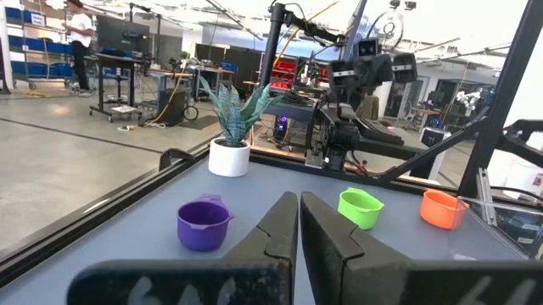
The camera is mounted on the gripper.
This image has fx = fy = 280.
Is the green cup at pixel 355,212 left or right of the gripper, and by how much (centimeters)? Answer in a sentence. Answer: The horizontal offset in the image from the tool tip to the green cup at pixel 355,212 is 13.2 cm right.
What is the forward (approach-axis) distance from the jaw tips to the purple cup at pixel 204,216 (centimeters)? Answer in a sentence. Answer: Depth-wise, along the approach, the purple cup at pixel 204,216 lies in front of the fingers by 26.1 cm.
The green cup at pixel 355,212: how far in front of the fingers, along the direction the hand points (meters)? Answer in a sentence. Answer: In the pointing direction, the distance still to close between the jaws and the green cup at pixel 355,212 is 0.326 m.
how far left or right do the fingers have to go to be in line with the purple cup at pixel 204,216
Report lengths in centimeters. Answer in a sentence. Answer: In the left-right direction, the purple cup at pixel 204,216 is displaced from the claw by 11.5 cm left.
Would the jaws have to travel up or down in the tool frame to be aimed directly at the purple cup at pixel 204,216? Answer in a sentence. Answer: In the end effector's frame, pointing straight at the purple cup at pixel 204,216 requires the gripper to move down.
